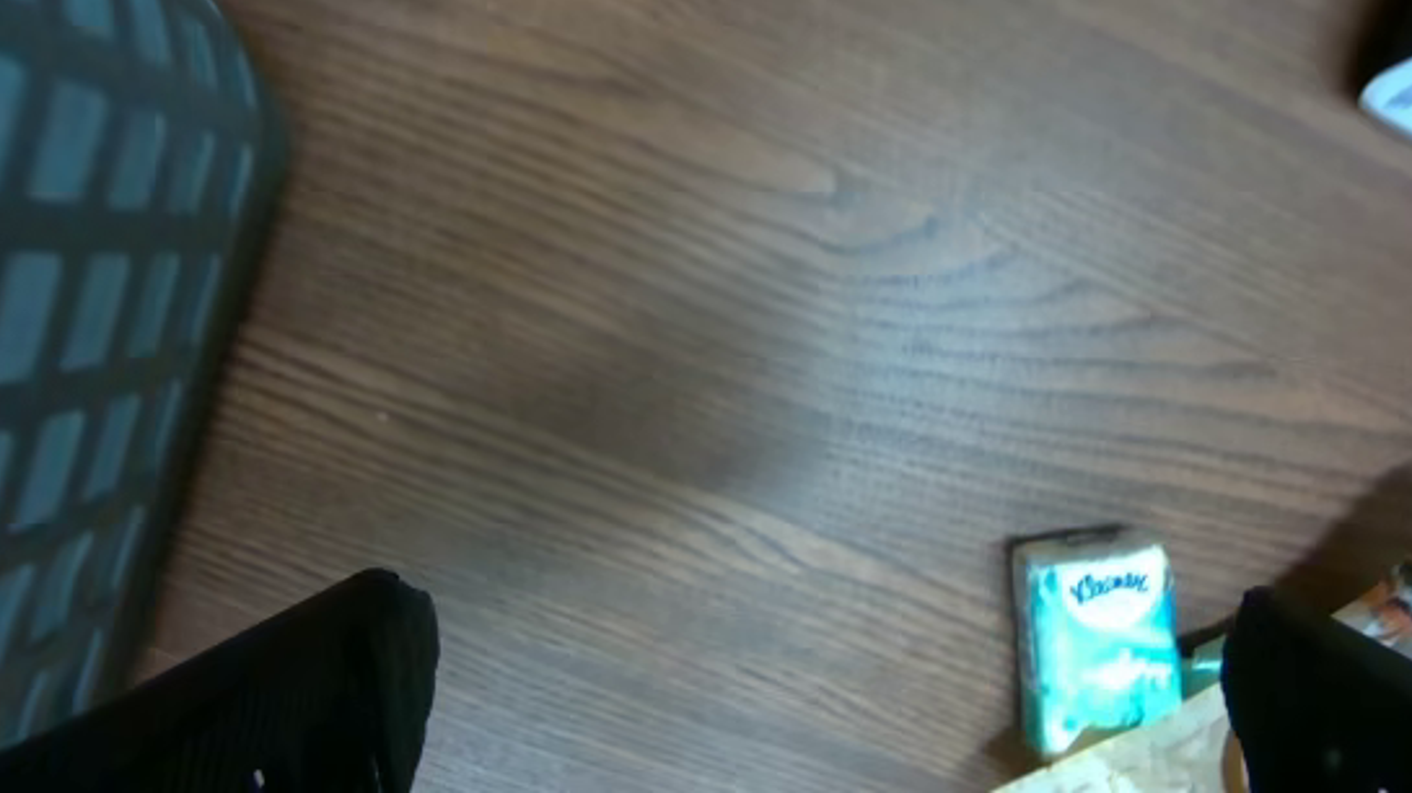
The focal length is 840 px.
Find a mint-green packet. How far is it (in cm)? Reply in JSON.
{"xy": [1092, 576], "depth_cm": 28.9}
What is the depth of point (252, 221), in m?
0.251
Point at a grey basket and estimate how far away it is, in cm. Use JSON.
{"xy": [136, 136], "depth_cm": 17.9}
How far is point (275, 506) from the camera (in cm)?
28.1
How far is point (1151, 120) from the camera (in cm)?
31.6
